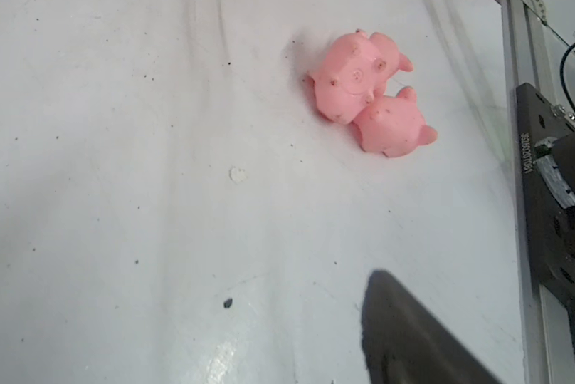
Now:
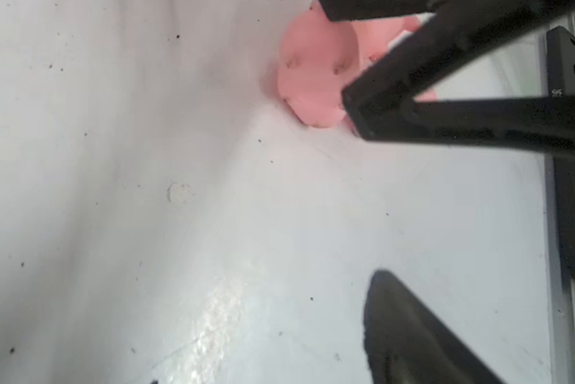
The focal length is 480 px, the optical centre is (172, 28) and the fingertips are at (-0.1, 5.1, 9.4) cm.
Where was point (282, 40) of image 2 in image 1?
[305, 72]
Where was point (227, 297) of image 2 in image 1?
[274, 251]
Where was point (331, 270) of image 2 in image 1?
[349, 245]
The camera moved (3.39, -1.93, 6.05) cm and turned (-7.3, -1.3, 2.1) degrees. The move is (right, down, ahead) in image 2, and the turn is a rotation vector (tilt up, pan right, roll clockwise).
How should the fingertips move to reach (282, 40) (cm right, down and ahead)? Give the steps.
Same point in image 1: (305, 72)
Lens distortion: small
Without the rotation = (305, 72) rotated by (7.3, 1.3, -2.1) degrees = (317, 6)
Shift in x = 317 − 282 = 35 px
Pixels from centre = 317 − 172 = 145 px
Depth = (focal length × move right − pixels from centre × move ahead) / shift = (480 × 3.39 − 145 × 6.05) / 35 = (1627.2 − 877.25) / 35 = 749.95 / 35 = 21.4 cm
Right of the camera = (x − centre x) × depth / focal length = (282 − 172) × 21.4 / 480 = 4.9 cm
Down from the camera = (y − centre y) × depth / focal length = (40 − 28) × 21.4 / 480 = 0.5 cm
From the fingertips = (right, down, depth) − fingertips = (4.9, 0.5, 21.4) − (-0.1, 5.1, 9.4) = (5.0, -4.6, 12.0) cm
Between the fingers? no
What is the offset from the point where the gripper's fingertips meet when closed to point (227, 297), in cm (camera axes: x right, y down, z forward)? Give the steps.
Same point in image 1: (274, 251)
Lens distortion: small
Without the rotation = (274, 251) rotated by (7.3, 1.3, -2.1) degrees = (287, 178)
Shift in y = 178 − 297 = -119 px
Pixels from centre = 178 − 28 = 150 px
Depth = (focal length × move down − pixels from centre × move ahead) / shift = (480 × (-1.93) − 150 × 6.05) / (-119) = (-926.4 − 907.5) / (-119) = -1833.9 / (-119) = 15.4 cm
Right of the camera ≈ 1.8 cm
Down from the camera ≈ 8.1 cm
From the fingertips = (right, down, depth) − fingertips = (1.8, 8.1, 15.4) − (-0.1, 5.1, 9.4) = (1.9, 3.0, 6.0) cm
Between the fingers? no
